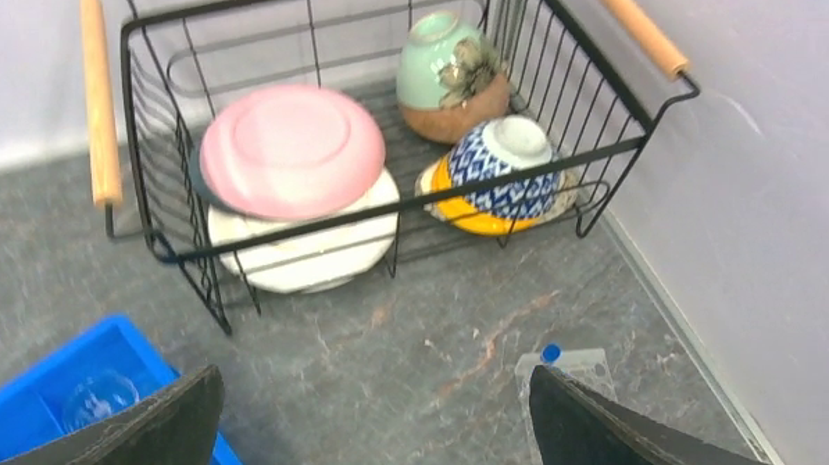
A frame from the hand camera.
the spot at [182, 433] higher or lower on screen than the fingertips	lower
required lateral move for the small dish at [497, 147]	right
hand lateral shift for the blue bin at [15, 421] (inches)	left 11.6
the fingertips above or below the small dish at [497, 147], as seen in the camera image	below
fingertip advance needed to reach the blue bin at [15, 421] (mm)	134
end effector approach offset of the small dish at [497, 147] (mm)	357
